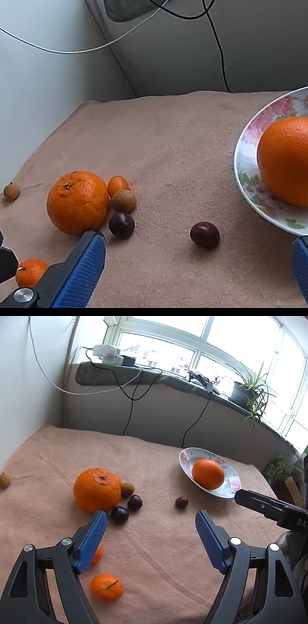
Q1. Is distance camera to the lone plum at pixel 204,235 smaller than 5 inches?
Options: No | Yes
A1. No

Q2. What's farther from the viewpoint: pixel 100,35 or pixel 43,108?
Options: pixel 43,108 | pixel 100,35
A2. pixel 100,35

Q3. I want to know how far pixel 77,23 is from the camera.
Options: 22 inches | 11 inches
A3. 22 inches

Q4. What's the camera-distance offset of pixel 139,57 beyond pixel 207,129?
Options: 11 inches | 22 inches
A4. 11 inches

